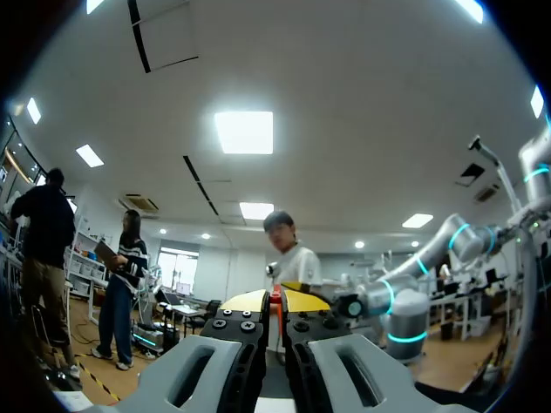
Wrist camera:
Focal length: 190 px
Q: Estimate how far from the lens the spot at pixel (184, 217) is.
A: 150.6 inches
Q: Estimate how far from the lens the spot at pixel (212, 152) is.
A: 83.8 inches
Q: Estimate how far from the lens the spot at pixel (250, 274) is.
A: 186.8 inches
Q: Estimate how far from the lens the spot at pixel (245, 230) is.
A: 160.4 inches
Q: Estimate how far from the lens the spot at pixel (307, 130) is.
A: 71.8 inches
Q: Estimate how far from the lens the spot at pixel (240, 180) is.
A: 104.4 inches
